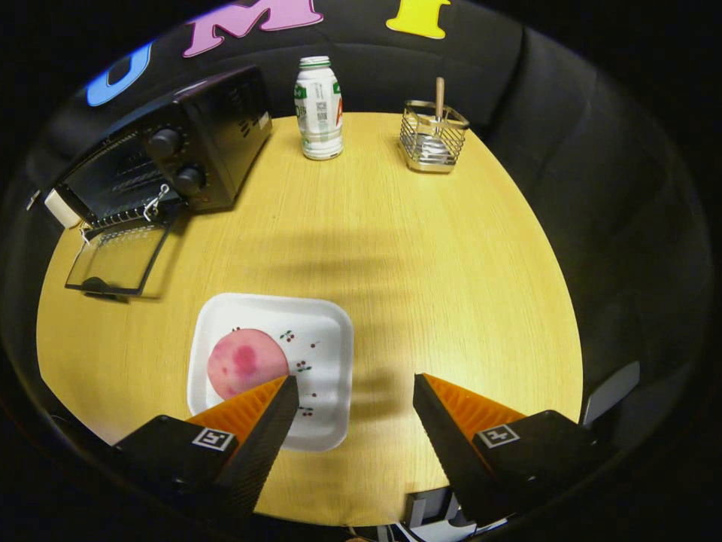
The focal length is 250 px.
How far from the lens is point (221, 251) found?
26.0cm

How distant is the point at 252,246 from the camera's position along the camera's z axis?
0.865 feet

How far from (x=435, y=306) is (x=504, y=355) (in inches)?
3.78

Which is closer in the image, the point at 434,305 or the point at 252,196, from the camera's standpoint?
the point at 434,305

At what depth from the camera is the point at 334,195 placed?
0.300 metres

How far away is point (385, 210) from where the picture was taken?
0.944 feet

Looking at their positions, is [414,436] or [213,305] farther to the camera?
[213,305]

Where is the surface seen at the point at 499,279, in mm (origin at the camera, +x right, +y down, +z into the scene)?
(153, 10, 244)

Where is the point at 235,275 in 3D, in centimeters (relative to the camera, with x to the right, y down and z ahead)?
(-13.8, 0.4, 24.6)

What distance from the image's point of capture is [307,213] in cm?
28.6

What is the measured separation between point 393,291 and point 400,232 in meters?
0.082

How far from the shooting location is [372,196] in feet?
0.980

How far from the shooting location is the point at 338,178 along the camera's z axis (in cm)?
31.7

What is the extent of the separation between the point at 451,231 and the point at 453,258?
42mm

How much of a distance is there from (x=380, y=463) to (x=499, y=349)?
17.1cm

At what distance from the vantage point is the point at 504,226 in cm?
28.0

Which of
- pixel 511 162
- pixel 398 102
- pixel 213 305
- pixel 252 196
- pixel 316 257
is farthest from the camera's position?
pixel 511 162
